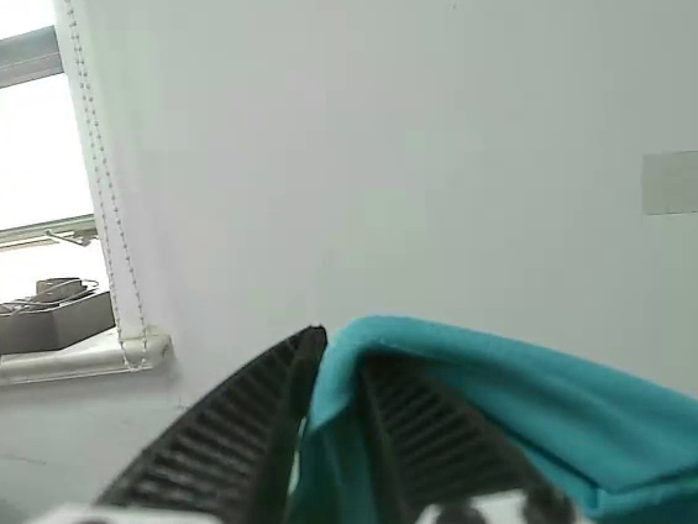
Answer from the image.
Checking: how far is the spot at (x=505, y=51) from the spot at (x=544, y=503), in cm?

about 54.1 centimeters

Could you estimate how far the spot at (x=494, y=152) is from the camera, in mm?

about 561 millimeters

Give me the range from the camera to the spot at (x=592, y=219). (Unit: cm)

about 55.3 centimeters

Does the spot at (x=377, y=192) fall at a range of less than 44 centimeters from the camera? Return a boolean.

false

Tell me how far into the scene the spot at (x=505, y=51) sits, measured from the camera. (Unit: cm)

about 54.4 centimeters

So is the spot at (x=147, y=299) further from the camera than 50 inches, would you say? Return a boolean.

false

